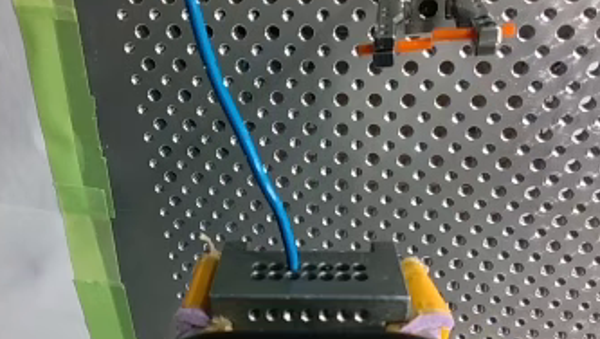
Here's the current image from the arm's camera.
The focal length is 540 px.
Find the real distance, not the image one, between the surface at (226, 136) and the surface at (408, 67).
A: 12.4 cm
B: 2.5 cm
C: 7.2 cm
D: 4.2 cm
A: 12.4 cm

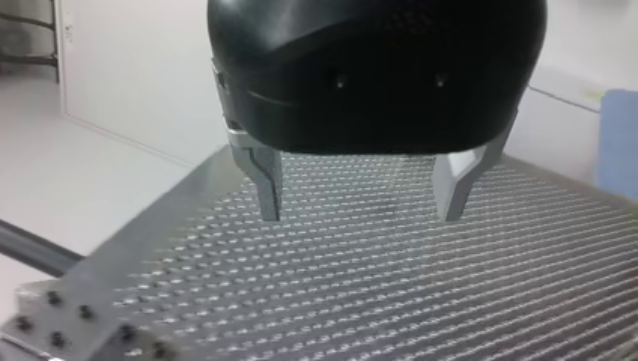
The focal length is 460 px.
Find the real distance, not the image one, between the surface at (373, 310) and the surface at (151, 38).
A: 138.0 cm
B: 71.4 cm
A: 138.0 cm

